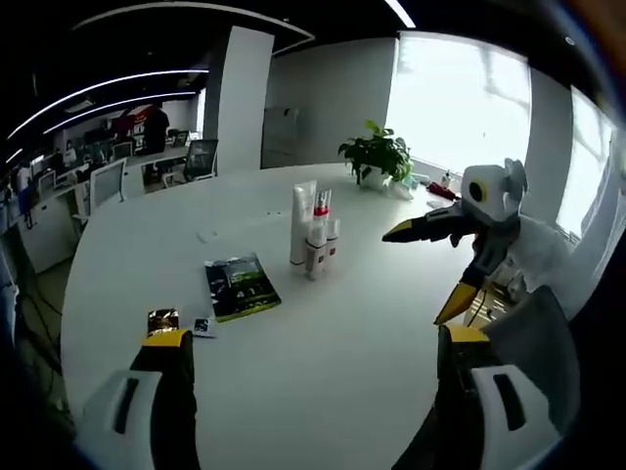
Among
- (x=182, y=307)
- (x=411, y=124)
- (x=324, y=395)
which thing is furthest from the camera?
(x=411, y=124)

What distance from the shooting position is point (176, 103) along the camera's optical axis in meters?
3.993

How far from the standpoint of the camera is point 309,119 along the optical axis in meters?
2.883

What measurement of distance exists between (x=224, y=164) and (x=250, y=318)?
280.7 cm

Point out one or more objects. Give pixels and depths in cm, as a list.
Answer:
- tall white squeeze tube (302,221): 34.9 cm
- red collar (321,211): 39.2 cm
- round white table (323,392): 21.1 cm
- green potted plant (376,157): 96.6 cm
- small gold foil sachet (162,320): 25.3 cm
- dark green glossy booklet (241,286): 35.9 cm

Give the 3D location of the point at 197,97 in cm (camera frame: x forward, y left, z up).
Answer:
(432.8, 354.8, 408.7)

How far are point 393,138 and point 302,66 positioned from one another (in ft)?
9.552

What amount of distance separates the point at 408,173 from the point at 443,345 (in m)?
1.133

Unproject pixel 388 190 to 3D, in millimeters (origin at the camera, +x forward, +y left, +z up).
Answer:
(1039, -387, 239)

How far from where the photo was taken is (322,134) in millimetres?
2836

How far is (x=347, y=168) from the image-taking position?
4.836 feet

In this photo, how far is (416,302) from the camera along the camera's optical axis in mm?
371

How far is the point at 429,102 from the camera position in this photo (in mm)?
1777

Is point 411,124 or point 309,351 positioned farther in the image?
point 411,124

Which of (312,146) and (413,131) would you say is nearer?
(413,131)

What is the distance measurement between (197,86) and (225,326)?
686.7 centimetres

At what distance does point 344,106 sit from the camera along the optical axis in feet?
8.050

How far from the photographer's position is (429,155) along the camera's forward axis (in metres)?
2.041
